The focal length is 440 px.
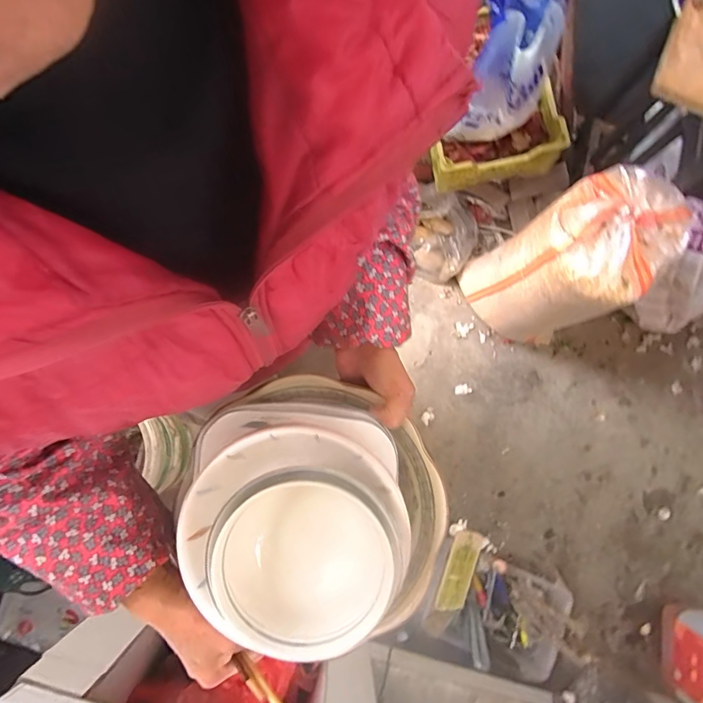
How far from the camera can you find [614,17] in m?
1.16

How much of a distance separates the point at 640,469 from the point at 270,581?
148.3cm

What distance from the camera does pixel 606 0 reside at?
46.39 inches

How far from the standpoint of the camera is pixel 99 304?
0.15 m

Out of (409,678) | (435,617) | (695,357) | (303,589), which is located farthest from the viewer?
(695,357)

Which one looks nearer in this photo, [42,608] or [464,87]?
[464,87]

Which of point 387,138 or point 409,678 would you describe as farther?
point 409,678

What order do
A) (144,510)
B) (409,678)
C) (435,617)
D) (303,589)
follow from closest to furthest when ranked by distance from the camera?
(303,589)
(144,510)
(409,678)
(435,617)

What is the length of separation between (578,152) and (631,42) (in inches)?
14.75

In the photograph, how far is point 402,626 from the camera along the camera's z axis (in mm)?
1319

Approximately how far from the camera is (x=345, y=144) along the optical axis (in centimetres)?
15.9

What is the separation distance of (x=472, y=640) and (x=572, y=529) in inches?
18.64

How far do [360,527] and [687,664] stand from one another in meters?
1.45

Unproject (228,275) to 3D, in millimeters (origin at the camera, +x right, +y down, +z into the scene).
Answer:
(-61, -38, 218)

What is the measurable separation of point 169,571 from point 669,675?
1.56 meters

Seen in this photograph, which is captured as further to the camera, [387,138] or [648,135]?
[648,135]

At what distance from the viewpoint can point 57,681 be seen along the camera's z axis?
2.328 ft

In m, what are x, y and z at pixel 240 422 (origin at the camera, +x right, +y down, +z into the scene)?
(-0.105, 0.067, 0.415)

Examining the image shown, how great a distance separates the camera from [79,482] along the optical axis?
1.181 feet

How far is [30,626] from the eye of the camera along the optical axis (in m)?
1.29

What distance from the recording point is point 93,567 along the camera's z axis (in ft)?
1.13

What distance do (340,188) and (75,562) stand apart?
0.35 meters

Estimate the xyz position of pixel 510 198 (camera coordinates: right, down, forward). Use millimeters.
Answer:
(539, -518, 1493)
